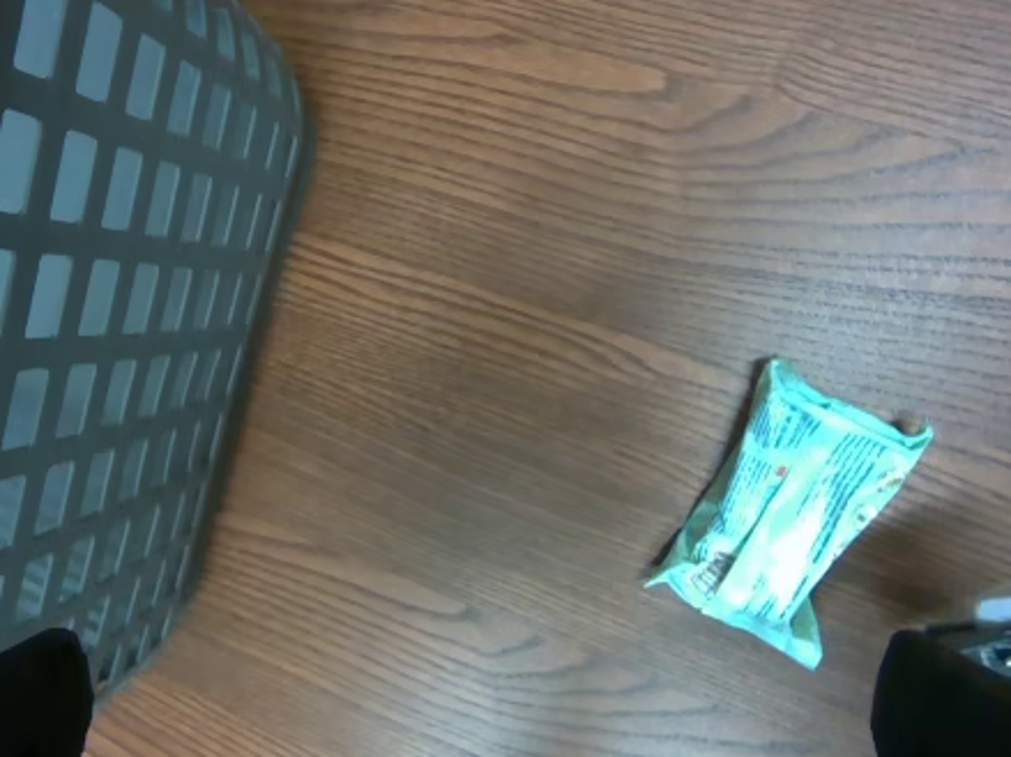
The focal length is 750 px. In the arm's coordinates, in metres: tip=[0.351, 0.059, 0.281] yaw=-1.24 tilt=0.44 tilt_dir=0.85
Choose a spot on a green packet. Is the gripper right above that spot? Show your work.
Green packet: at (821, 463)
Going straight down, the gripper lands at: (596, 433)
Gap right in the image ≈ 0.102 m
Gap up in the image ≈ -0.010 m
Image right, in the arm's axes = (cos(yaw), sin(yaw)) = (cos(-1.24), sin(-1.24)) = (0.325, -0.946)
Image up, in the arm's axes = (-sin(yaw), cos(yaw)) = (0.946, 0.325)
Move = gap right * image right + gap up * image up = 0.102 * (0.325, -0.946) + (-0.010) * (0.946, 0.325) = (0.024, -0.100) m
New position = tip + move = (0.351, 0.059) + (0.024, -0.100) = (0.375, -0.041) m
Distance to move = sqrt(0.024^2 + (-0.100)^2) = 0.103 m
Lined up (within 0.02 m)? 0.103 >= 0.02, so no
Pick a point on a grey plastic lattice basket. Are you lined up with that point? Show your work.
Grey plastic lattice basket: at (47, 141)
Going straight down, the gripper lands at: (596, 433)
Gap right in the image ≈ -0.136 m
Gap up in the image ≈ 0.096 m
Image right, in the arm's axes = (cos(yaw), sin(yaw)) = (cos(-1.24), sin(-1.24)) = (0.325, -0.946)
Image up, in the arm's axes = (-sin(yaw), cos(yaw)) = (0.946, 0.325)
Move = gap right * image right + gap up * image up = -0.136 * (0.325, -0.946) + 0.096 * (0.946, 0.325) = (0.047, 0.160) m
New position = tip + move = (0.351, 0.059) + (0.047, 0.160) = (0.398, 0.219) m
Distance to move = sqrt(0.047^2 + 0.160^2) = 0.167 m
Lined up (within 0.02 m)? 0.167 >= 0.02, so no
